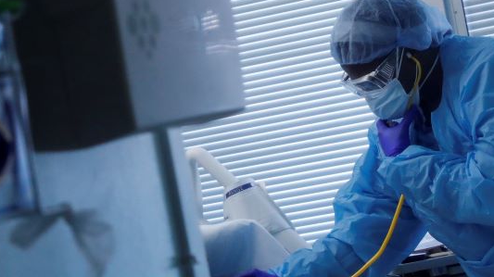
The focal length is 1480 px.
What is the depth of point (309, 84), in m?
3.731
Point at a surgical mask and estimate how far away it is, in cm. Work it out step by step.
Location: (396, 95)
Endpoints: (374, 114), (437, 61)
Size in pixels = √((437 - 374)² + (114 - 61)²) = 82 px
Actual size ≈ 15.5 cm
Distance = focal length × actual size / size in pixels = 1480 × 15.5 / 82 = 279.8 cm
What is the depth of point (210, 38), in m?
1.653
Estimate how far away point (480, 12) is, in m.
3.646
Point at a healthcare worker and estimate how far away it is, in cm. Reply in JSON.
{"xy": [466, 175], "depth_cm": 265.4}
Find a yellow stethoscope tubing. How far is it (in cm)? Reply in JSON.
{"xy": [392, 220], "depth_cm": 294.0}
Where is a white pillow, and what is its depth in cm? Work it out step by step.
Location: (239, 248)
Endpoints: (206, 247), (286, 250)
Size in pixels = √((286 - 206)² + (250 - 247)²) = 80 px
Actual size ≈ 16.8 cm
Distance = focal length × actual size / size in pixels = 1480 × 16.8 / 80 = 310.8 cm
